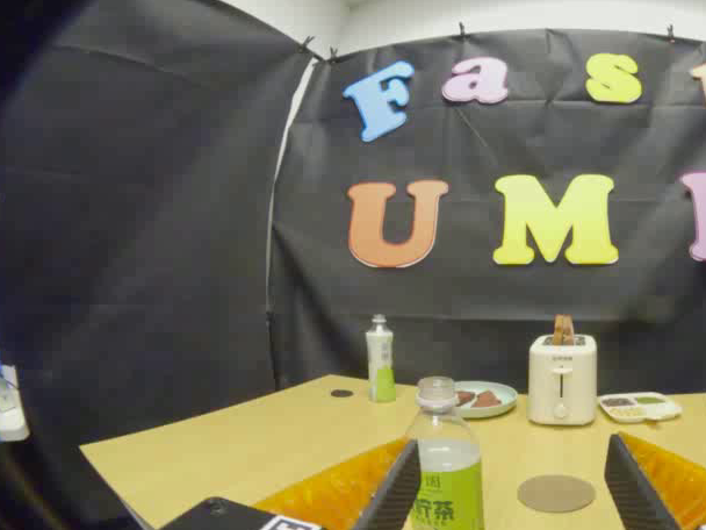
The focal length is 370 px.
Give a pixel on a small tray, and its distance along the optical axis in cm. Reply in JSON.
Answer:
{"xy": [639, 405], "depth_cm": 52.0}

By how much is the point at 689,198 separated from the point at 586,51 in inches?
28.83

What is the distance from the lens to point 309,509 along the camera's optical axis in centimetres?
8.9

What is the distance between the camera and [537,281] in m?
0.92

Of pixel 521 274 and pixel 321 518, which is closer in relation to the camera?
pixel 321 518

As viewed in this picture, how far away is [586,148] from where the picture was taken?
0.90 meters

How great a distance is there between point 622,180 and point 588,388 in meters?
0.72

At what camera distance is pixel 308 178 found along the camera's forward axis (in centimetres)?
128.0

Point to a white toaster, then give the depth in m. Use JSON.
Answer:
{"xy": [562, 378], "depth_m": 0.551}

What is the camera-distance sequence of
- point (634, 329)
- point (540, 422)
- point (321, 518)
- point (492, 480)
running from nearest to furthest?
point (321, 518)
point (492, 480)
point (540, 422)
point (634, 329)

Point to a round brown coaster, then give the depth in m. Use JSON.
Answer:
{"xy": [556, 494], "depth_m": 0.299}

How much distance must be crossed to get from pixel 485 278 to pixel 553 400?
1.624ft

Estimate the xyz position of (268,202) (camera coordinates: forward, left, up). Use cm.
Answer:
(124.0, 30.3, 23.5)

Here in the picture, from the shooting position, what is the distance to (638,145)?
0.82m

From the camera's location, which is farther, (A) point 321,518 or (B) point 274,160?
(B) point 274,160

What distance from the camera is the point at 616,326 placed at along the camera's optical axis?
78.8cm

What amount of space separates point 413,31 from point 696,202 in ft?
4.36

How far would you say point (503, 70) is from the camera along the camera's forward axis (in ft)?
3.52

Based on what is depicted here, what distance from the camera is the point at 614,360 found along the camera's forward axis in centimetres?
77.4

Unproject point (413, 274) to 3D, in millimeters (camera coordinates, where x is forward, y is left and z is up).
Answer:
(1083, -178, -33)

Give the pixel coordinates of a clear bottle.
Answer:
[446,481]

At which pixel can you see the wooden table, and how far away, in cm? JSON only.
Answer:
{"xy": [229, 448], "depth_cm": 51.2}
